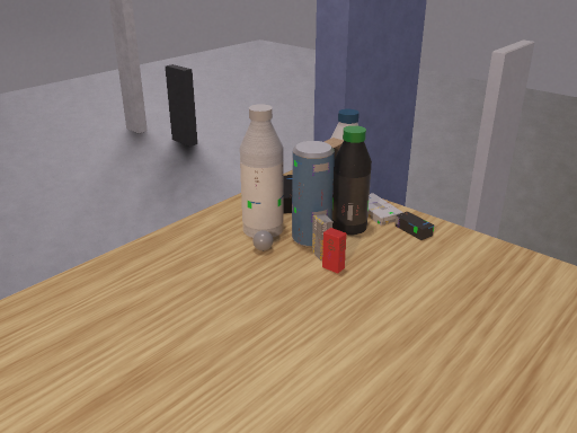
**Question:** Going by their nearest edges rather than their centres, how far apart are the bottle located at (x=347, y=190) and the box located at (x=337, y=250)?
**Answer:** 3 in

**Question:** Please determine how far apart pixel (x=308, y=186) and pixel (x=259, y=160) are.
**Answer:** 3 in

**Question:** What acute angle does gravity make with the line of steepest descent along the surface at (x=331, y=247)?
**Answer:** 0 deg

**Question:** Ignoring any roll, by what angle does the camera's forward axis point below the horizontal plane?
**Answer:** 28 deg

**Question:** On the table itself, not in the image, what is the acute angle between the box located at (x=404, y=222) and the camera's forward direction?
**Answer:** 35 deg

